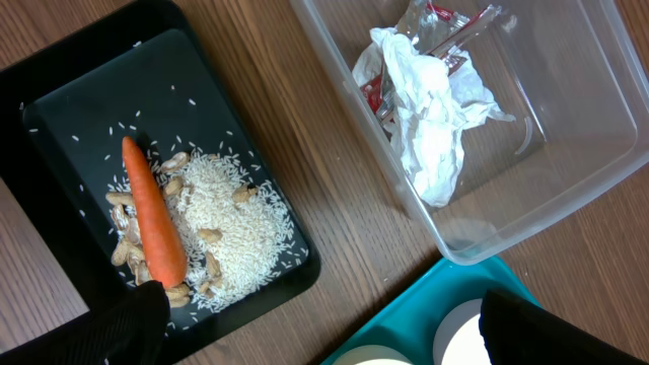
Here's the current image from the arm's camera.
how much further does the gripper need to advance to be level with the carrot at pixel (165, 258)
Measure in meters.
about 0.152 m
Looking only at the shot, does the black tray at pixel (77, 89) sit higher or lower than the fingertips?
higher
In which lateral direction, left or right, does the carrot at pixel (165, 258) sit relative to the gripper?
left
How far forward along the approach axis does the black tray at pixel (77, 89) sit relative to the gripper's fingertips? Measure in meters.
about 0.225 m
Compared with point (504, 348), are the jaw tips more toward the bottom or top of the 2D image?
top
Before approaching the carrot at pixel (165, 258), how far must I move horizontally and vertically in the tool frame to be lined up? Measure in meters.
left by 0.136 m, then down by 0.108 m
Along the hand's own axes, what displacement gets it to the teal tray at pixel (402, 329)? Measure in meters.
right by 0.077 m, then down by 0.203 m, then forward by 0.160 m
